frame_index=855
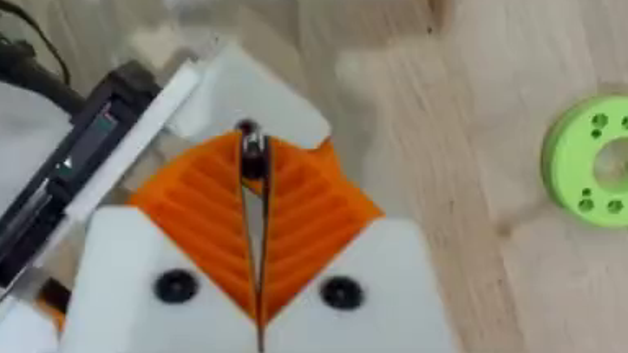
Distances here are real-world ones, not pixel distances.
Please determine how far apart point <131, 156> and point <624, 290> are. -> I'd say 392mm.
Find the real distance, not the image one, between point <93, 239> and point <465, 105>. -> 317mm or so.
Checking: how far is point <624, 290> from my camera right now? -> Somewhere near 462mm.
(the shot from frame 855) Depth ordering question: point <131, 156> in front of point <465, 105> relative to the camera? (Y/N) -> Y.
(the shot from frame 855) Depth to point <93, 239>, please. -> Its depth is about 148mm.
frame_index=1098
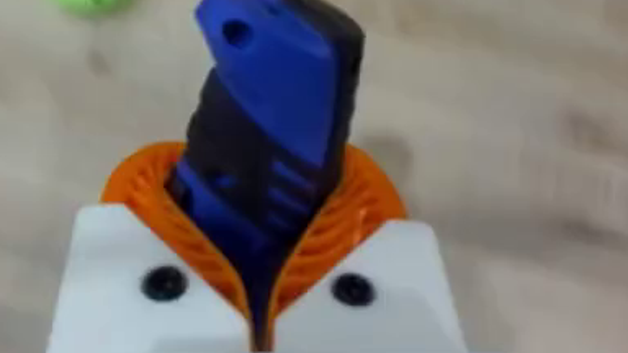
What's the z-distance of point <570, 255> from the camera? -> 480mm or so.
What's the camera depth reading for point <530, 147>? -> The camera is 487mm from point <530, 147>.
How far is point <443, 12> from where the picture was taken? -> Looks like 495mm.
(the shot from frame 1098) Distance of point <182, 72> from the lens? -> Depth: 487mm.
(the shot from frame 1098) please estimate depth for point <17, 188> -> About 475mm from the camera.
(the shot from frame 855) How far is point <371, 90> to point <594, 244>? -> Estimated: 195mm.
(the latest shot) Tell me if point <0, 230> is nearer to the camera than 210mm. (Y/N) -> N.
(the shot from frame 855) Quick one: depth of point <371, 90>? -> 407mm from the camera.
